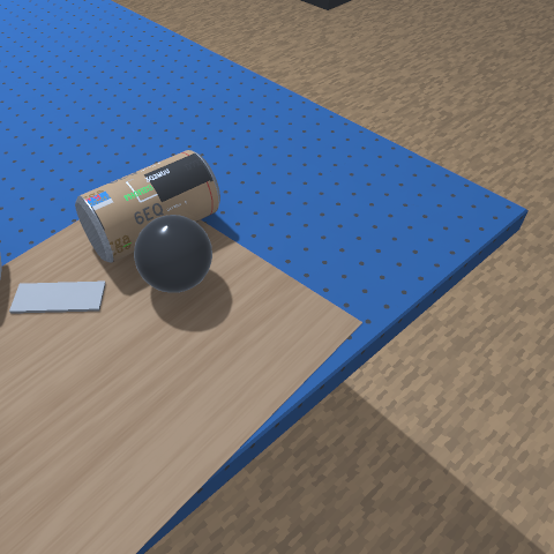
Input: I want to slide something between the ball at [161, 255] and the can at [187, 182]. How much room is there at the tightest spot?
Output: approximately 0.5 cm
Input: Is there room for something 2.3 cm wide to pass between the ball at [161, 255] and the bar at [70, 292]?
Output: yes
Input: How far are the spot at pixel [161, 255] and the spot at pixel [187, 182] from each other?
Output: approximately 9.2 cm
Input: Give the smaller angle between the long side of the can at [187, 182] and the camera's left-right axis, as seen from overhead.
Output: approximately 38°
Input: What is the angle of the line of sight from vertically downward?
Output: approximately 43°
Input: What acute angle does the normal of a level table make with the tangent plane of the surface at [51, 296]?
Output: approximately 90°
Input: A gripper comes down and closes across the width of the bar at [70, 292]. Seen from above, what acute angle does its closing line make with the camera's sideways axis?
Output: approximately 86°
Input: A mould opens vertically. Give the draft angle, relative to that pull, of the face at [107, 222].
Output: approximately 43°
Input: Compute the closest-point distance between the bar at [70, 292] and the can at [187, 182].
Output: approximately 1.8 cm
